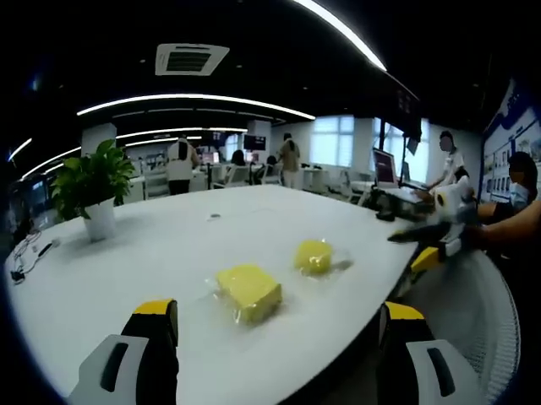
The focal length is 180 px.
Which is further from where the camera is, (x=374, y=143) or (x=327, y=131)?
(x=327, y=131)

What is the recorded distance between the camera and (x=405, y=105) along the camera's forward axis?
0.721 m

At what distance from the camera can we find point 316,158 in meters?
5.081

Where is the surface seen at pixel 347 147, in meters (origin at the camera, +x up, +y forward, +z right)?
(2.049, 4.371, 1.880)

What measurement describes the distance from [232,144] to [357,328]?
21.492 feet

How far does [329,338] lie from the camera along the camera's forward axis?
7.74 inches

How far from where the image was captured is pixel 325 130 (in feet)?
15.562

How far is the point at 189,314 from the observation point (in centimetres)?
21.9

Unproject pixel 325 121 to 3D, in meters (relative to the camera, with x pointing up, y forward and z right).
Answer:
(3.048, 4.681, 1.377)

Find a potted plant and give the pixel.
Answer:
(93, 190)

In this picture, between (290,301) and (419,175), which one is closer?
(290,301)

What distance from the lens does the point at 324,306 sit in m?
0.257

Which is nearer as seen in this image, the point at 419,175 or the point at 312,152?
the point at 419,175

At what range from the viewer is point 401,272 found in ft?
1.084

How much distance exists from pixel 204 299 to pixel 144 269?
0.180 meters

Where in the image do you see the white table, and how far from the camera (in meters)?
(169, 245), 0.411 meters

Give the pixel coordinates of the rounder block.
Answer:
(314, 256)

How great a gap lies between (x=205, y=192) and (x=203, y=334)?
1017mm

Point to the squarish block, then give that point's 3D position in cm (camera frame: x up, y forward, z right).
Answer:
(248, 291), at (-9.7, 23.2, -4.3)

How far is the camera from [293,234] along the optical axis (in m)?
0.522

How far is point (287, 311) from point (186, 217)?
553mm
